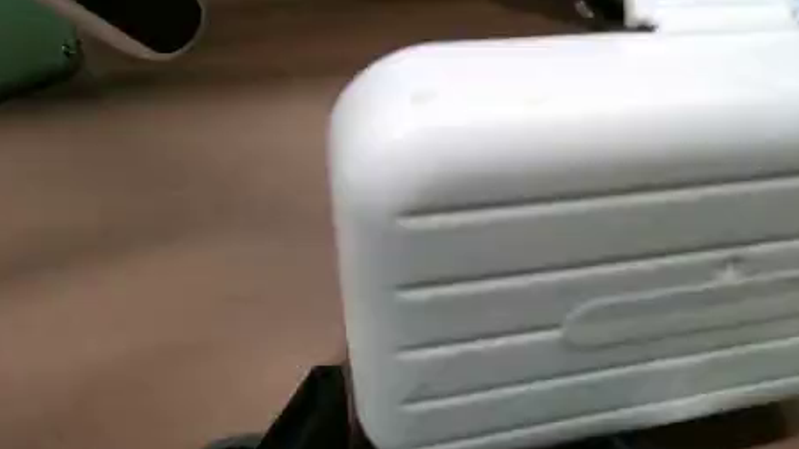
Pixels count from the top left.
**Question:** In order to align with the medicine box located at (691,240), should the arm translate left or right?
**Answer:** right

